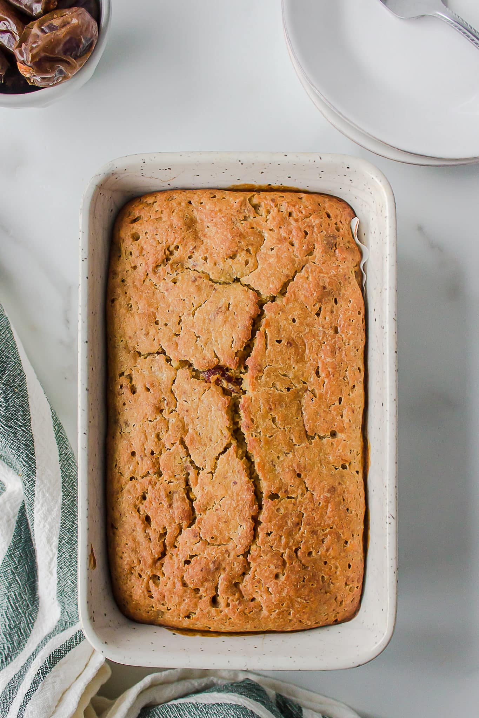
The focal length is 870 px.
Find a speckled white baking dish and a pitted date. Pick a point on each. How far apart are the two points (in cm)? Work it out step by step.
Speckled white baking dish: pixel (380, 414), depth ≈ 39.8 cm
Pitted date: pixel (56, 46), depth ≈ 40.6 cm
Difference in the image plane ≈ 22.8 cm
Depth difference = 40.6 − 39.8 = 0.8 cm
Straight-line distance = √(difference in the image plane² + depth difference²) = √(22.8² + 0.8²) = 22.8 cm
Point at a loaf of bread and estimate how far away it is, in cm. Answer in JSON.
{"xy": [235, 412], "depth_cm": 39.9}
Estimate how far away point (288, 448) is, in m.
0.398
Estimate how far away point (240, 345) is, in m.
0.397
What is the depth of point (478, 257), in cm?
46.8
